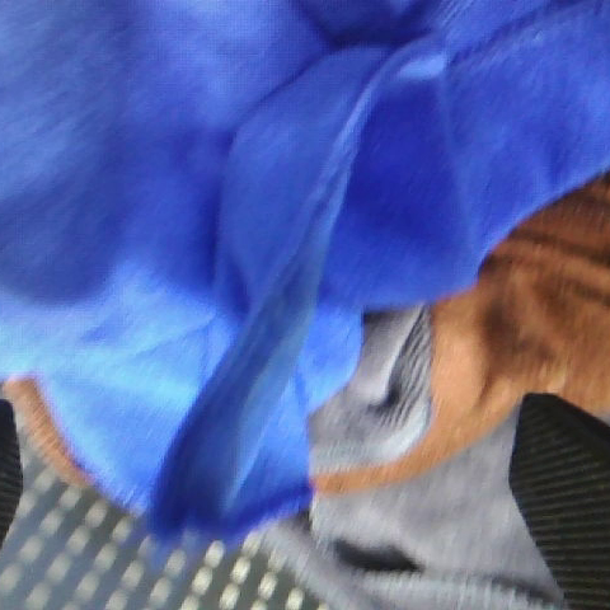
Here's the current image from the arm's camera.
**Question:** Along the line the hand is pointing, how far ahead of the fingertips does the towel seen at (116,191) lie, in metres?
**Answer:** 0.035 metres.

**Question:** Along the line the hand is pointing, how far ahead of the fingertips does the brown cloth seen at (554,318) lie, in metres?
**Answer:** 0.042 metres.

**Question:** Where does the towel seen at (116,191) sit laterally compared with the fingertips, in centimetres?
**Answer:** 3.2 centimetres left.

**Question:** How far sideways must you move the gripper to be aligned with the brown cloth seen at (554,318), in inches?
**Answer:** For the brown cloth seen at (554,318): 2.9 inches right.

